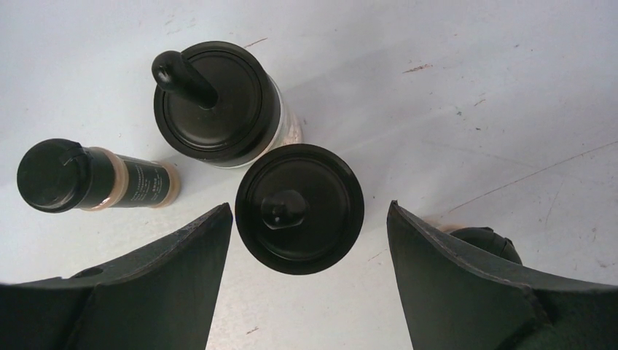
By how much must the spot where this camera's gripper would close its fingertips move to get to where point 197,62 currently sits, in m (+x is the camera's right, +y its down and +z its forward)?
(-0.056, -0.073, 0.007)

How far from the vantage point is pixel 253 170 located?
15.1 centimetres

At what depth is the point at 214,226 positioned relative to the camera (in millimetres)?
121

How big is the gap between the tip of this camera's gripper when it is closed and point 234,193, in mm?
130

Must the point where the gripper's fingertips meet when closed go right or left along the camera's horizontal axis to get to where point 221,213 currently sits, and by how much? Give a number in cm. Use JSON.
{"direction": "left", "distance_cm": 3.7}

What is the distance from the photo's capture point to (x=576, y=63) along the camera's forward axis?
9.52 inches

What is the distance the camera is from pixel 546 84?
24.3 cm

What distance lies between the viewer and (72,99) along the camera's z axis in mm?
288

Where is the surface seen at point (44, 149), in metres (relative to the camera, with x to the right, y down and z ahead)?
(-0.145, -0.014, 0.169)

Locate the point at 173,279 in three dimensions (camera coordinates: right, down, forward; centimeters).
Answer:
(-3.7, 2.8, 8.5)

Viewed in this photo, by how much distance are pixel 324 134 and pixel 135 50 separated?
0.626 feet

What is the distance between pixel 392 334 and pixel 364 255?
0.063 meters

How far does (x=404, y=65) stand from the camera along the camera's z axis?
0.841ft

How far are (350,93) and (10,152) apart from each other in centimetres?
31.8

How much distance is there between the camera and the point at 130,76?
28.3 centimetres

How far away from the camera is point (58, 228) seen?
0.279m

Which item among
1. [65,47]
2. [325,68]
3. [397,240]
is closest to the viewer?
[397,240]

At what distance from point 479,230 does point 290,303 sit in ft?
0.533

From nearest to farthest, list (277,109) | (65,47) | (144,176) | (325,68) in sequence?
(277,109), (144,176), (325,68), (65,47)

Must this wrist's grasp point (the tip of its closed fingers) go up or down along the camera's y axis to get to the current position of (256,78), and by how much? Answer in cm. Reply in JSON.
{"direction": "up", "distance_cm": 6.5}

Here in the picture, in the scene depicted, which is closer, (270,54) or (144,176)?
(144,176)

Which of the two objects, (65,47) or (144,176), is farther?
(65,47)

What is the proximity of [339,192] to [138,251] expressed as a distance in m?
0.085

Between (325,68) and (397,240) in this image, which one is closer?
(397,240)

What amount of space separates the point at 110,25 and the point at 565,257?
1.414 ft

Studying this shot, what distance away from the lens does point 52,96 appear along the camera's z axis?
0.290m

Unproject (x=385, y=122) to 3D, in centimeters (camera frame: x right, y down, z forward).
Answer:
(6.0, -4.2, 25.4)
